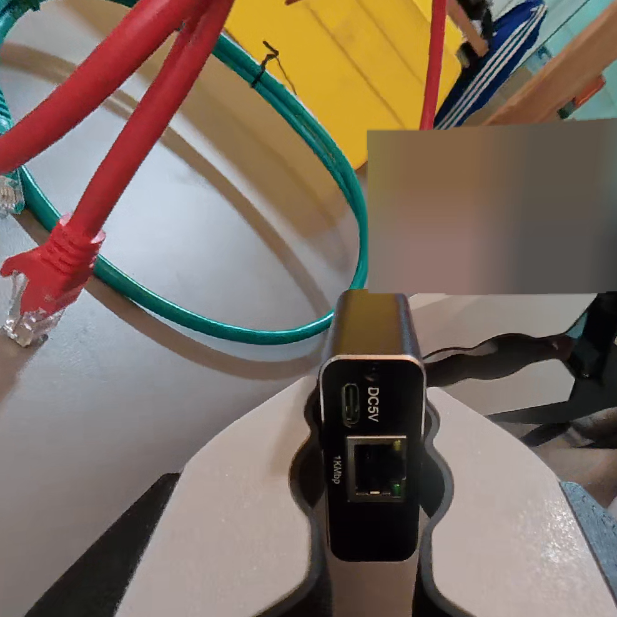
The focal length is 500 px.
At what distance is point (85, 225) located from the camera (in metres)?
0.122

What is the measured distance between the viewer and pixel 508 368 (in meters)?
0.195

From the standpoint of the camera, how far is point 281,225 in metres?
0.289

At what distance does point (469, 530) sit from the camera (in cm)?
7.2

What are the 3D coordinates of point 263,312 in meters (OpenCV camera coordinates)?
(-0.017, 0.005, 0.230)

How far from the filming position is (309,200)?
335 mm

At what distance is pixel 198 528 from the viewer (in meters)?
0.080

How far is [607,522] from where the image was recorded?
7.1 centimetres

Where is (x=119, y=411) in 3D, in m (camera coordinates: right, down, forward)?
(-0.053, 0.032, 0.153)

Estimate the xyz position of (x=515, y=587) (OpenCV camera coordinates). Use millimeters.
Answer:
(30, 40, 61)

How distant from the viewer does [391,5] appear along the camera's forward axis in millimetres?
355

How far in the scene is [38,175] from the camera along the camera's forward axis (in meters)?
0.195
